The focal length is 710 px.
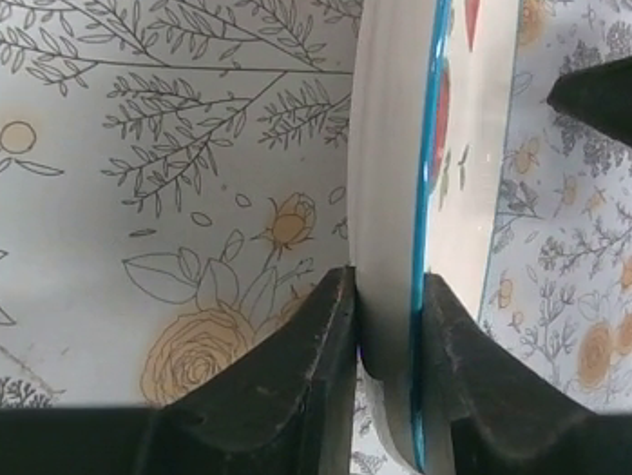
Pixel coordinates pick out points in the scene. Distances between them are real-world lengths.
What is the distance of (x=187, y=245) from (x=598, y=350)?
0.912 feet

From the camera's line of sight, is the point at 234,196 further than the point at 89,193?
Yes

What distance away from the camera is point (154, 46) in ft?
0.661

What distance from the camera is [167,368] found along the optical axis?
0.220 metres

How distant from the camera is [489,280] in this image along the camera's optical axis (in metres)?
0.320

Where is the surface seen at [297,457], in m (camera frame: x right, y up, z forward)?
(-0.001, -0.019, 0.064)

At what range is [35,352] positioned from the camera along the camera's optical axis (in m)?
0.194

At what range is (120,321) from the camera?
0.684 feet

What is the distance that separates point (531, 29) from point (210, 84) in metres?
0.170

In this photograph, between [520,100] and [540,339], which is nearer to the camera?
[520,100]

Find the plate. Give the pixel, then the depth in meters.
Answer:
(417, 109), 0.122 meters

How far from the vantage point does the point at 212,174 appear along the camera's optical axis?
22.0 cm

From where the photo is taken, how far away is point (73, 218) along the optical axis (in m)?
0.195

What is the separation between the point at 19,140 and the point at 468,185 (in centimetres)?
14.1

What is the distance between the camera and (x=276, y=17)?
0.225 m

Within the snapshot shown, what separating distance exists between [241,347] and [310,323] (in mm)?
129

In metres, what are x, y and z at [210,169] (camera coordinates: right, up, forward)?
(-0.031, 0.021, 0.219)

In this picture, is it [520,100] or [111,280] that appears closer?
[111,280]
